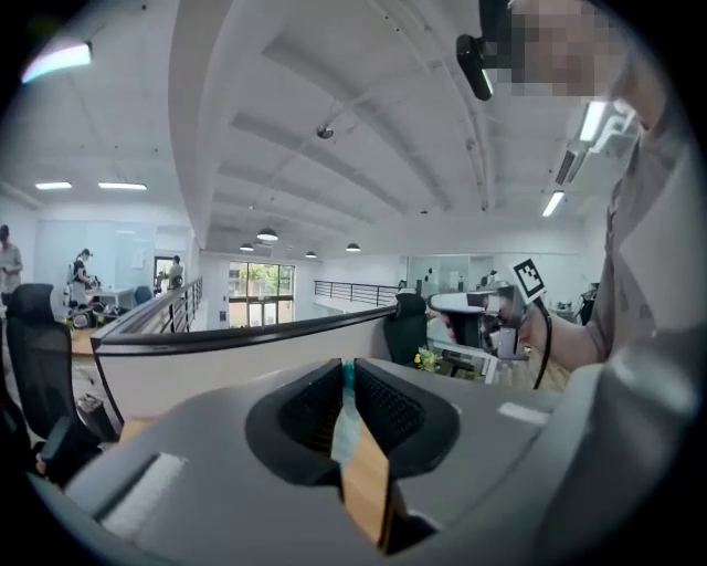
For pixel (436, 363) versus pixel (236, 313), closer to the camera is pixel (436, 363).
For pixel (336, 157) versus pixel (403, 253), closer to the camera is pixel (336, 157).
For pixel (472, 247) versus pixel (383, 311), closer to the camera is pixel (383, 311).
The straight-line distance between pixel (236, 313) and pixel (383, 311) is 7.9 m.
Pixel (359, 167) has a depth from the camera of 3.5 m.
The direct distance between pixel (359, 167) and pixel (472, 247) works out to 4.0 m.
